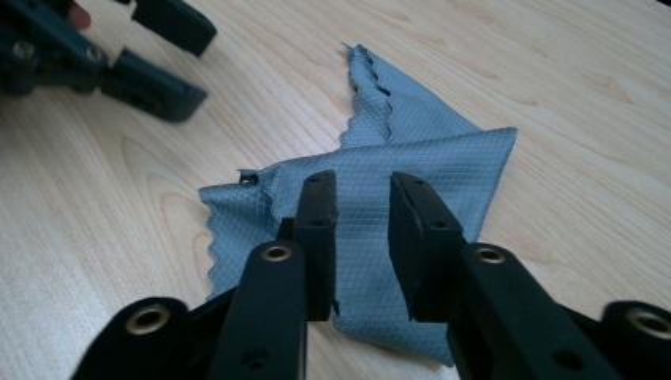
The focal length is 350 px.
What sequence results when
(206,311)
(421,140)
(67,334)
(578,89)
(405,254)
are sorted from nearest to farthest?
(206,311), (405,254), (67,334), (421,140), (578,89)

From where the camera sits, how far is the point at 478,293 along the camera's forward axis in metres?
0.06

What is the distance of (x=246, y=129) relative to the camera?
20.1 cm

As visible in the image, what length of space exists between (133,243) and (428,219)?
0.14 m

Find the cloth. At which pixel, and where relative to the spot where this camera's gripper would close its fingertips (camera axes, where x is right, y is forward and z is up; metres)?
(443, 159), offset (0.048, 0.068, 0.023)

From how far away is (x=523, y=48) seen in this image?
0.889 ft

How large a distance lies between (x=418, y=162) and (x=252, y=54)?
139 millimetres

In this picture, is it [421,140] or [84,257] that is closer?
[84,257]

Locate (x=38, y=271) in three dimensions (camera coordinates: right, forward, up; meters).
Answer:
(-0.129, 0.148, -0.036)

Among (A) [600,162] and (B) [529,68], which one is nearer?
(A) [600,162]

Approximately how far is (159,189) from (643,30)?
408mm

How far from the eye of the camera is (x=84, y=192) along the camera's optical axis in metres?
0.17

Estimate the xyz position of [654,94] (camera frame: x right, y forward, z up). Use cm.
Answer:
(23.9, 25.5, 7.1)

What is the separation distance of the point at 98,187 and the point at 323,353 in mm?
137

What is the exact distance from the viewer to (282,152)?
194 mm

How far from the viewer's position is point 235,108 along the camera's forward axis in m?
0.21

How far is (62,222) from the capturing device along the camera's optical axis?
16.1 cm

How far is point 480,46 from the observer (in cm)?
26.6
